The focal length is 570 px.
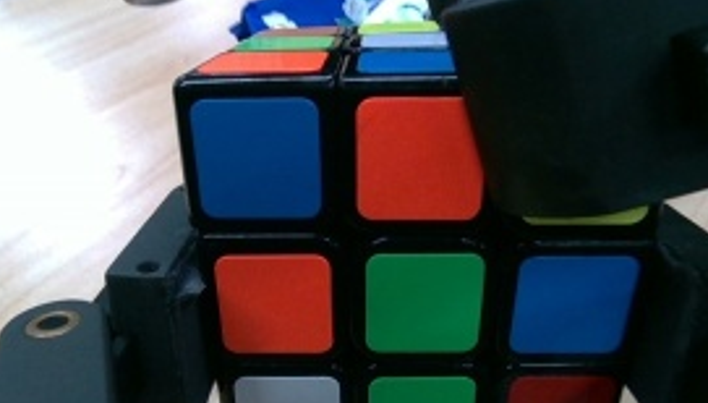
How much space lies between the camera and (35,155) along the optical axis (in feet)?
0.962

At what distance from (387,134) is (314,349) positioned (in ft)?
0.107

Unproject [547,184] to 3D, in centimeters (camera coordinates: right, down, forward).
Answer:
(2.1, -0.2, 6.1)

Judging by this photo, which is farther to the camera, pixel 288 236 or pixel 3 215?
pixel 3 215

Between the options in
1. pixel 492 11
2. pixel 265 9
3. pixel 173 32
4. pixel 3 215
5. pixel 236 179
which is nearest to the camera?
pixel 492 11

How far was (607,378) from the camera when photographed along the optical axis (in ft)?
0.266

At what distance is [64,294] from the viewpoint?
230mm

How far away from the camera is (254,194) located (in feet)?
0.243

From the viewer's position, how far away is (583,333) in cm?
7.9

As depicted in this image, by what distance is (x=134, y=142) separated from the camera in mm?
301

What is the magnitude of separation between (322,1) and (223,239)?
0.930 ft

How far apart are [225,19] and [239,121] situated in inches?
14.22

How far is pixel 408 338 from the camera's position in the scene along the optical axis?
0.079m

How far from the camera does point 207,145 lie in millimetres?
72

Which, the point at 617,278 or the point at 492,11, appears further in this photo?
the point at 617,278

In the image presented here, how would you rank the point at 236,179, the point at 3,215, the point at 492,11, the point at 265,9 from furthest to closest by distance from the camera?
the point at 265,9, the point at 3,215, the point at 236,179, the point at 492,11

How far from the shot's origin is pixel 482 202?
72 mm

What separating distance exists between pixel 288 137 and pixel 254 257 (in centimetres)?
1.8

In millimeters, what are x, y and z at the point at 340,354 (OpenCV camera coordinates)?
(-2, 22, 80)

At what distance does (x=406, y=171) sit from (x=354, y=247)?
0.013 meters

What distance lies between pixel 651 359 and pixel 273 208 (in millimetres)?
56

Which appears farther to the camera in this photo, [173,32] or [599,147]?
[173,32]

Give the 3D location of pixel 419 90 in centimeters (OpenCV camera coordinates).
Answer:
(0.8, -1.3, 6.8)
